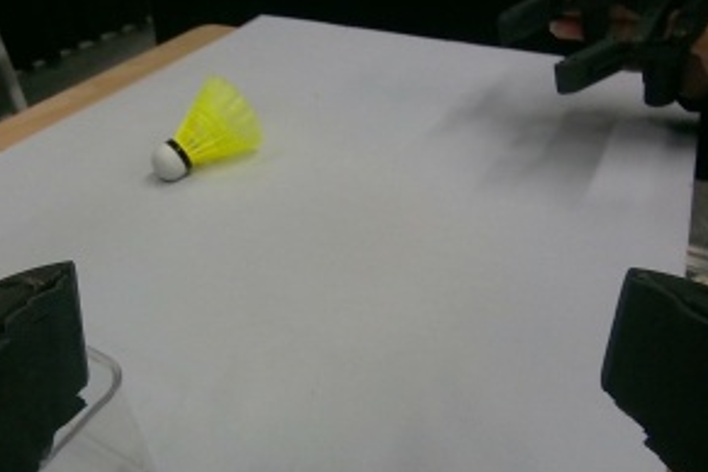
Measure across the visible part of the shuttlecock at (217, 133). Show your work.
Actual span ~ 7.3 cm
Edges: (186, 177), (243, 98)
Span in the image = sqrt((243 - 186)**2 + (177 - 98)**2) = 97 px
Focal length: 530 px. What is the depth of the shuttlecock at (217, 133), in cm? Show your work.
Distance from the camera = focal length * actual span / span in the image = 530 * 7.3 / 97 = 39.9 cm
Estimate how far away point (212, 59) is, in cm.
57.5
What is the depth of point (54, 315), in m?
0.083
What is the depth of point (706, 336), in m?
0.070
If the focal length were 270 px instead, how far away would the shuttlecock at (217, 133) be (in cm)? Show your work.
Distance from the camera = focal length * actual span / span in the image = 270 * 7.3 / 97 = 20.3 cm
